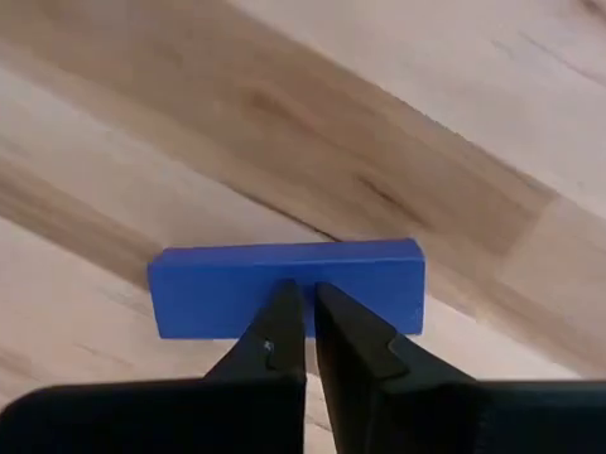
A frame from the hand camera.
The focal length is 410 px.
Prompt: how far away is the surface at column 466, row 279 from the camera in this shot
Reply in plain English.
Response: 0.125 m or so.

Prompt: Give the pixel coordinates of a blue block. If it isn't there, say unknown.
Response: column 227, row 295

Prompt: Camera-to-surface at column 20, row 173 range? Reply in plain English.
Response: I'd estimate 0.116 m.

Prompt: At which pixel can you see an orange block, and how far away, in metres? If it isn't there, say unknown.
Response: unknown

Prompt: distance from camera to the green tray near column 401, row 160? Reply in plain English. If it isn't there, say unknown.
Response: unknown

